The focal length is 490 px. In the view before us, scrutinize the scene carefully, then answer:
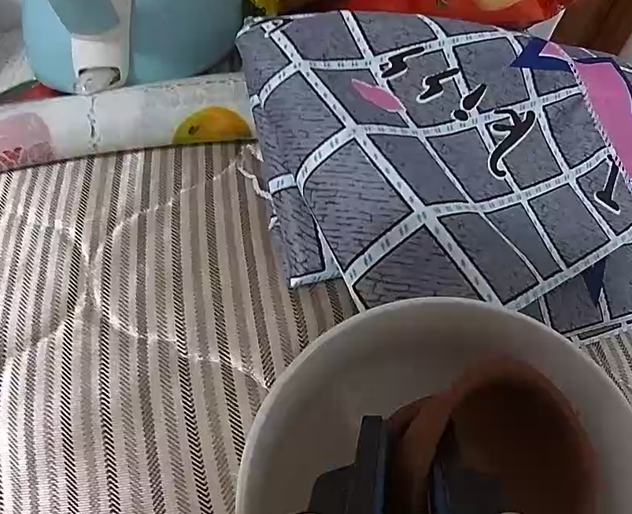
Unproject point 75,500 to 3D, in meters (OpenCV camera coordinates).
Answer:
(-0.087, 0.079, 0.137)

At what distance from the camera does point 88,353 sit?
172mm

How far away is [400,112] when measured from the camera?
0.21 metres

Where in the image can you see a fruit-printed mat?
(20, 140)

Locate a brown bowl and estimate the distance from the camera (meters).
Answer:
[523,455], 0.121 meters

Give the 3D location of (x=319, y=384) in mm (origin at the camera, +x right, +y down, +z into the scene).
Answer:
(1, 33, 123)

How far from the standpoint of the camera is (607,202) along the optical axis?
0.22 metres

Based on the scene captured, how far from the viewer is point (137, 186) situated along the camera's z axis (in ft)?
0.74

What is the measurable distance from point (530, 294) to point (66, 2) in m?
0.23

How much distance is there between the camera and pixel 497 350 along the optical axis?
13.8cm

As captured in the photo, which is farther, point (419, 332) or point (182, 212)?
point (182, 212)

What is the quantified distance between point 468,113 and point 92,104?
0.18m

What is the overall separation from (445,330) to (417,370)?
0.01 m

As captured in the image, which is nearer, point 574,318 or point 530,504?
point 530,504

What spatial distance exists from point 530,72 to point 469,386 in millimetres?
186

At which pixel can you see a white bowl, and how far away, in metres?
[334,392], 0.127 metres

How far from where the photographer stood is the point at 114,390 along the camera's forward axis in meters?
0.16

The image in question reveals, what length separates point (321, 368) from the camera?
0.402 ft

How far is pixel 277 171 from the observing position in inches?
7.87

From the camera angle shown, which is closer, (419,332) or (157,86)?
(419,332)
